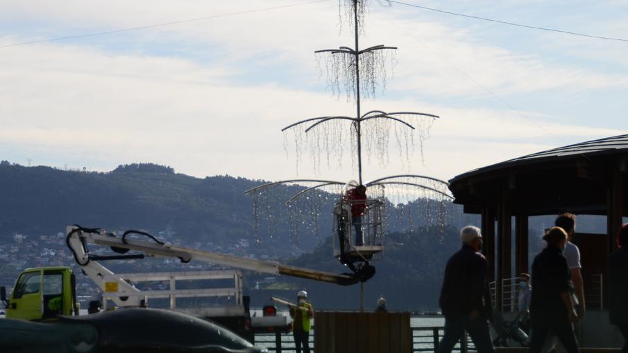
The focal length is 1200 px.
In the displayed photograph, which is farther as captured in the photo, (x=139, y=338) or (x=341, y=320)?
(x=139, y=338)

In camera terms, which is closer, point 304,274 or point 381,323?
point 381,323

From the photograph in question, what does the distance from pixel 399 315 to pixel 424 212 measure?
16319 millimetres

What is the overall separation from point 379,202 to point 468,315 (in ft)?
52.7

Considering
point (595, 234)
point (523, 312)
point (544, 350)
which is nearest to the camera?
point (544, 350)

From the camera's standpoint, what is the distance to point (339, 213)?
28.5 meters

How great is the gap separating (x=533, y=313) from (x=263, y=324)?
25296mm

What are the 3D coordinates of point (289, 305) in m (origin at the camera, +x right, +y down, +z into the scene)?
(-0.52, 2.73, 25.38)

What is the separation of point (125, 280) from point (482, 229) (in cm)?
1241

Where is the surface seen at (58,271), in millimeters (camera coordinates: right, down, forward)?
(-6169, 2307, 28813)

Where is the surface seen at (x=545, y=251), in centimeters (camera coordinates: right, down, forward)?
(226, 73, 1175)

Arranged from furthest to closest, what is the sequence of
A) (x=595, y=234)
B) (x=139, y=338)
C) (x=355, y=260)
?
(x=595, y=234) → (x=355, y=260) → (x=139, y=338)

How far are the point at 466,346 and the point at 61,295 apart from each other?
9642 millimetres

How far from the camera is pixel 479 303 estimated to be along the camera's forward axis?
1231 centimetres

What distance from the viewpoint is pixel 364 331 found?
49.0 ft

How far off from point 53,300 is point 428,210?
31.9 ft

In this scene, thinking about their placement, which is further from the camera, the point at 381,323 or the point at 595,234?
the point at 595,234

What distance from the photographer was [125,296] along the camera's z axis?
31.9 metres

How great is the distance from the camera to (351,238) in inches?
1107

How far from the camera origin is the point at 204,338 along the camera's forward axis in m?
21.0

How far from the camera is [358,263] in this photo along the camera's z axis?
2912 cm

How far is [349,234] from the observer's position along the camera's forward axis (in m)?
28.1

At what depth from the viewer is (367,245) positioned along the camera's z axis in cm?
2810
